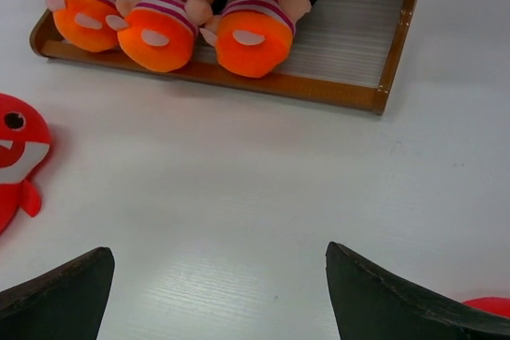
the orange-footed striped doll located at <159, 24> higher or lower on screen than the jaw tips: higher
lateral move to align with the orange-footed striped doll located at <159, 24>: 6.8 centimeters left
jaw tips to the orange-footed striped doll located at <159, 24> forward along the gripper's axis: 31.1 centimeters
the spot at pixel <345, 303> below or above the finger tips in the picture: below
